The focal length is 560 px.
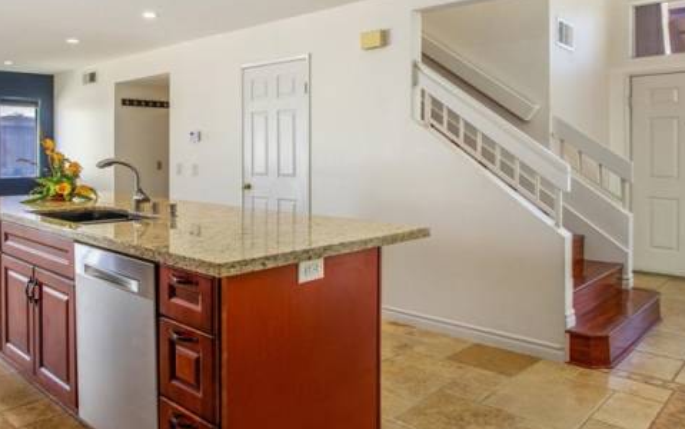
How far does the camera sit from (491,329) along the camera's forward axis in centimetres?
387

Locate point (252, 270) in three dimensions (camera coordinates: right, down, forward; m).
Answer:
(-0.29, 0.17, 1.75)

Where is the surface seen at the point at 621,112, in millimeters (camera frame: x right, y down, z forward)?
(2845, -1081, 6186)

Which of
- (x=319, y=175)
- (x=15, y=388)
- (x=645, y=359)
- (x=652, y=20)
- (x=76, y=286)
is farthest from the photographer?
(x=652, y=20)

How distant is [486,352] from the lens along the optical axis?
3.73 m

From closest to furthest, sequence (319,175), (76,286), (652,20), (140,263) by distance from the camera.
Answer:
(140,263) < (76,286) < (319,175) < (652,20)

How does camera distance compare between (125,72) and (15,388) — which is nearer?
(15,388)

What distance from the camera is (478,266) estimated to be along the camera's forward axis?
12.7 feet

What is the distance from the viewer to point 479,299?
3.91 meters

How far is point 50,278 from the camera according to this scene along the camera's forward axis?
2.52 m

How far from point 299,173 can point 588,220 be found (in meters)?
2.45

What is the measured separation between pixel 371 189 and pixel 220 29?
2.19 m

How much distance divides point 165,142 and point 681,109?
593cm

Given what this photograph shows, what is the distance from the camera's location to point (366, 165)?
171 inches

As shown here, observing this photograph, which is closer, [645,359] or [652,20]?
[645,359]

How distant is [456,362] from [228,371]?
206cm

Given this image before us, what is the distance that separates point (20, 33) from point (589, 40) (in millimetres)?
5614

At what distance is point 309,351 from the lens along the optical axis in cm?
207

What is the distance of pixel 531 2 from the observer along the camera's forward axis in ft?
16.3

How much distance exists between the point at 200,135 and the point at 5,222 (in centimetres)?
283

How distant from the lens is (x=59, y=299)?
8.10 feet

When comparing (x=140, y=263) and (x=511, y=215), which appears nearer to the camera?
(x=140, y=263)

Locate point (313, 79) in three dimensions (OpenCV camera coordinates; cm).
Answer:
(-24, -112, 459)
